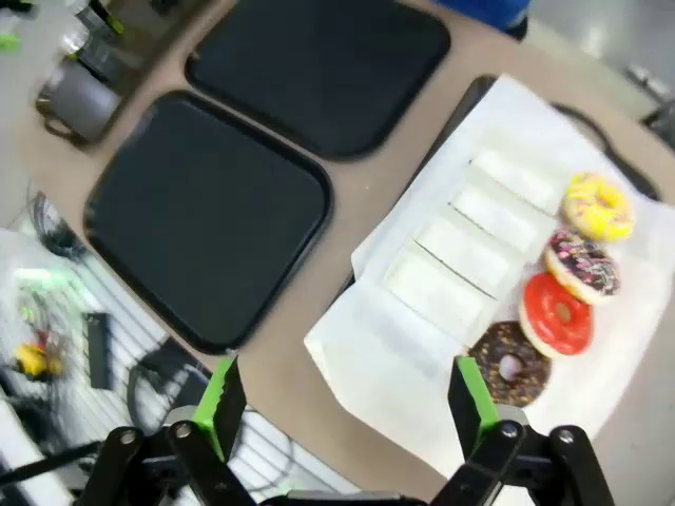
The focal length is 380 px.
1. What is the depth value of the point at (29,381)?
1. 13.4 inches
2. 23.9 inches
2
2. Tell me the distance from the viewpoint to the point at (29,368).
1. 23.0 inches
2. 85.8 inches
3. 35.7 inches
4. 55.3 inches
1
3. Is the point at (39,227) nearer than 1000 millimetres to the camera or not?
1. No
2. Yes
2
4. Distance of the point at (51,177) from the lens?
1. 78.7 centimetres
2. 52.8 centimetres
2
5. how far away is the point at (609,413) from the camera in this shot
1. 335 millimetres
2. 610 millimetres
1
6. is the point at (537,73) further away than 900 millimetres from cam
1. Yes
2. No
2
